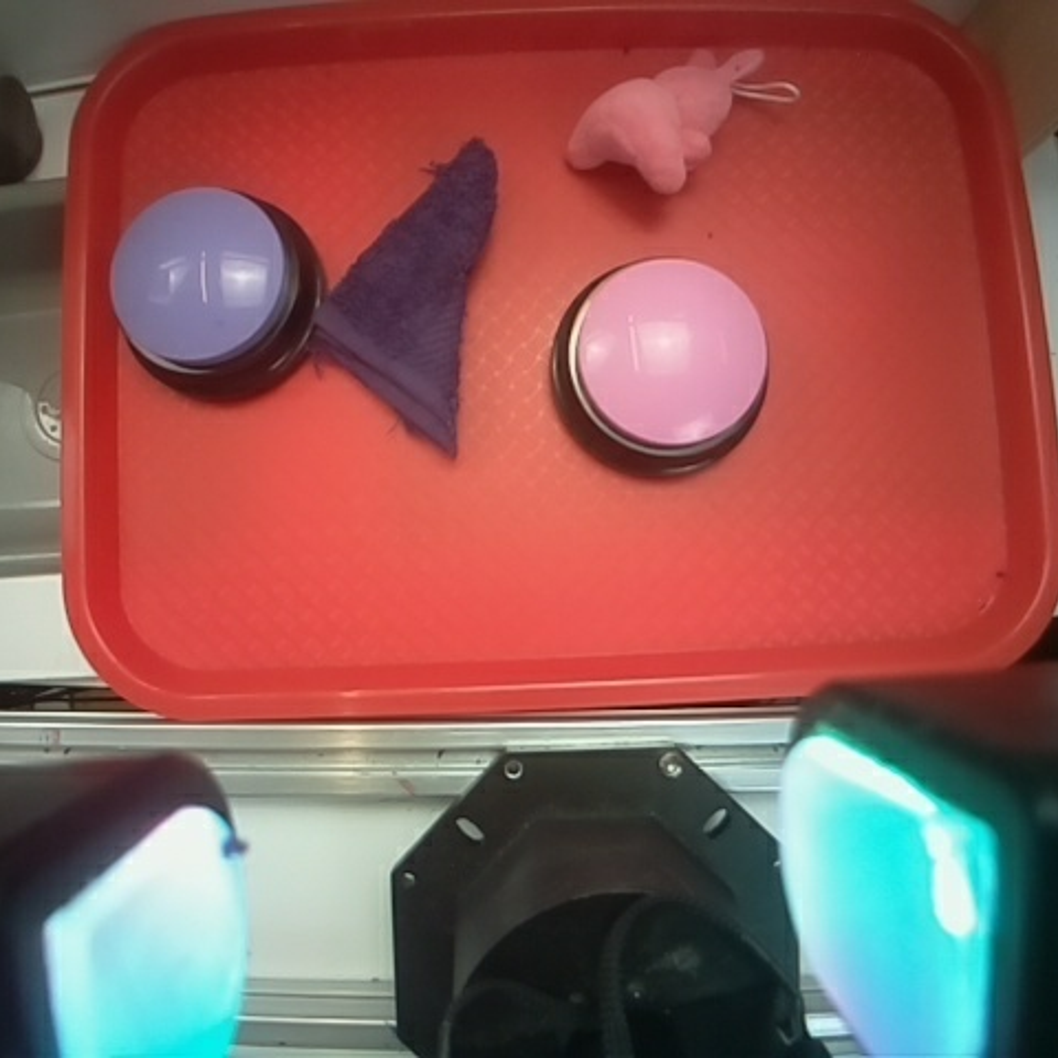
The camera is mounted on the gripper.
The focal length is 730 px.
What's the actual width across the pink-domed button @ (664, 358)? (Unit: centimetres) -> approximately 7.6cm
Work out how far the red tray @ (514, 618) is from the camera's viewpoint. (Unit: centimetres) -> approximately 29.8cm
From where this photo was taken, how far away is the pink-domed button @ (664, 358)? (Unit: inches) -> approximately 10.8in
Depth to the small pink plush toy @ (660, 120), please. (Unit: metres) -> approximately 0.274m
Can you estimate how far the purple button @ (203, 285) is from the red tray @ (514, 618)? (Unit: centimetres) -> approximately 18.0cm
